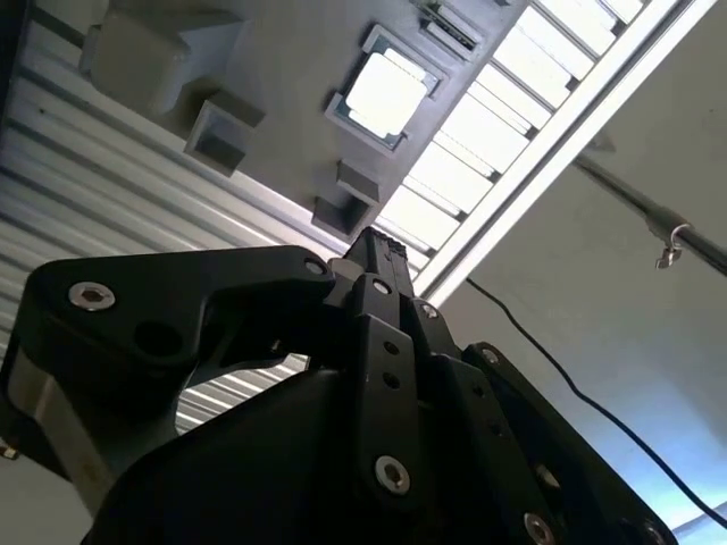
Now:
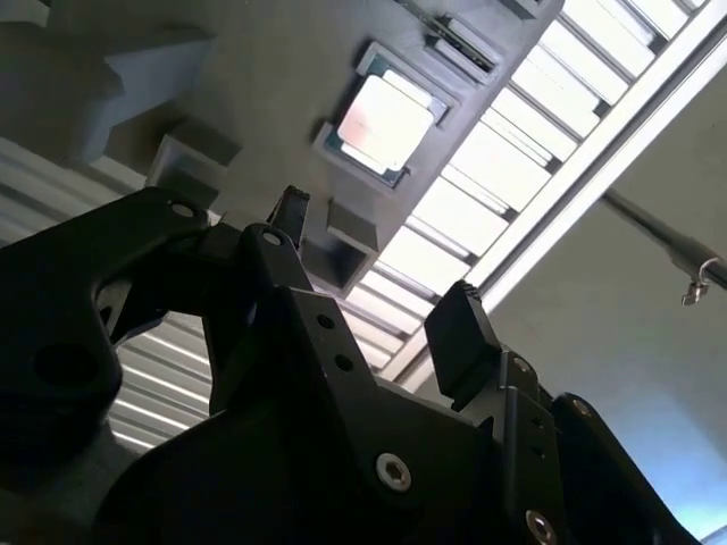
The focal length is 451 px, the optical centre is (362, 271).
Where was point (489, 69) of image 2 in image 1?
[471, 48]
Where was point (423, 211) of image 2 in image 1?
[417, 172]
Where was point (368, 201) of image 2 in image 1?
[371, 161]
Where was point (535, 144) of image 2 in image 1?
[515, 114]
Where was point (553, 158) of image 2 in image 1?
[532, 127]
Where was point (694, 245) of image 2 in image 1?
[670, 214]
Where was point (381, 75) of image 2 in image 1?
[382, 53]
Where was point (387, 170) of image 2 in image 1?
[388, 135]
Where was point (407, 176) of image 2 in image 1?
[404, 140]
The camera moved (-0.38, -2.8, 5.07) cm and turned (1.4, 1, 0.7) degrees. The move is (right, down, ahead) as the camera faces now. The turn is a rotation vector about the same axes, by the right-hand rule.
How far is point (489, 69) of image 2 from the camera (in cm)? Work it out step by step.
In image 1: (471, 48)
Lens distortion: small
With the camera's turn undone = (471, 48) rotated by (-1.4, -1, -0.7) degrees = (459, 61)
Disparity in x = 459 - 489 = -30 px
Pixels from centre = 459 - 362 = 97 px
Depth = (focal length · move right - pixels from centre · move ahead) / disparity = (451 · (-0.38) - 97 · 5.07) / (-30) = (-171.38 - 491.79) / (-30) = -663.17 / (-30) = 22.1 cm
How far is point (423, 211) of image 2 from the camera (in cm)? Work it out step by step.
In image 1: (417, 172)
Lens distortion: small
With the camera's turn undone = (417, 172) rotated by (-1.4, -1, -0.7) degrees = (408, 183)
Disparity in y = 183 - 211 = -28 px
Pixels from centre = 183 - 271 = -88 px
Depth = (focal length · move down - pixels from centre · move ahead) / disparity = (451 · (-2.8) - (-88) · 5.07) / (-28) = (-1262.8 - (-446.16)) / (-28) = -816.64 / (-28) = 29.2 cm
